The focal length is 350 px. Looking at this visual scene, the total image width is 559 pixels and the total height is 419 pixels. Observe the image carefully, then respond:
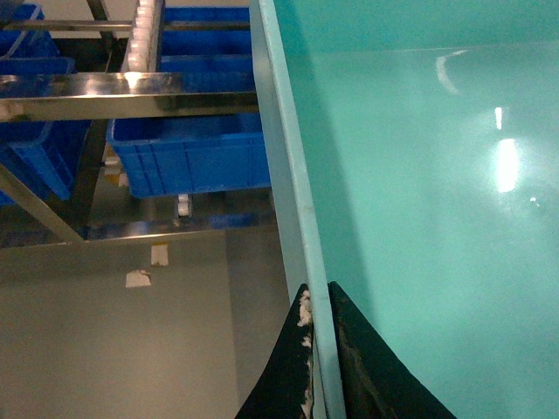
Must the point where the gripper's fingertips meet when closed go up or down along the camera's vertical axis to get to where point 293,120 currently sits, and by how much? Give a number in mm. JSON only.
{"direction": "up", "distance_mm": 45}

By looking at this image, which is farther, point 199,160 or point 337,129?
point 199,160

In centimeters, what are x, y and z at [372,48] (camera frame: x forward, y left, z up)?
(21.3, -5.2, 10.2)

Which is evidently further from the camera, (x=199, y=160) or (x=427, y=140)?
(x=199, y=160)

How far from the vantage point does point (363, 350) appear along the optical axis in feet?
0.231

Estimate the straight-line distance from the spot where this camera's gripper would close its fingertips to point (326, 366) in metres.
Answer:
0.026

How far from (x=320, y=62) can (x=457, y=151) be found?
0.095m

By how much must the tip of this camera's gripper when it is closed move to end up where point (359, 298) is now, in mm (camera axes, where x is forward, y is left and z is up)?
(69, -26, -17)

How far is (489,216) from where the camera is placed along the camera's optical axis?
0.638ft

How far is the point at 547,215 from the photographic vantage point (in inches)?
7.69

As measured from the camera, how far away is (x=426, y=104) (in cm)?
20.9

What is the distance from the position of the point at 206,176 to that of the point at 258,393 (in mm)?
724

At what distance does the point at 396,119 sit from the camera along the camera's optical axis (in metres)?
0.204

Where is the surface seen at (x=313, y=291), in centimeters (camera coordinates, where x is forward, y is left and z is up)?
(8.1, -0.6, -1.7)

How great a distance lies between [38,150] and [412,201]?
65.9 cm

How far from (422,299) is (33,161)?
2.273 feet

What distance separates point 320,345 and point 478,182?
0.167 metres

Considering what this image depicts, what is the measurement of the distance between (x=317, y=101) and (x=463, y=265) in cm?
11.9

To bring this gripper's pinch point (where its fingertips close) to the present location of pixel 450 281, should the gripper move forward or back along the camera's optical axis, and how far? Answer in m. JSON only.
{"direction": "forward", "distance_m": 0.080}

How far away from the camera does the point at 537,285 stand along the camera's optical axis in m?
0.185

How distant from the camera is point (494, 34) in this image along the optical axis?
0.221 metres

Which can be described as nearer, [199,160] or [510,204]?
[510,204]

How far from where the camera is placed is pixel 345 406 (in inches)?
2.94

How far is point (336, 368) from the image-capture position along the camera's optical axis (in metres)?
0.076

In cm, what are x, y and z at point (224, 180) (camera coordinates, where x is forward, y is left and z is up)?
(77.6, 13.3, 8.1)
